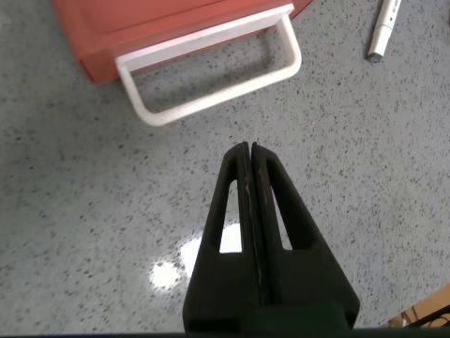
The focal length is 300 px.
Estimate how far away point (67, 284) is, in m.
0.256
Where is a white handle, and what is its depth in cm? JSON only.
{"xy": [172, 48], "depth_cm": 22.1}
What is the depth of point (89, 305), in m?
0.260
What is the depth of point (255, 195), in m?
0.097
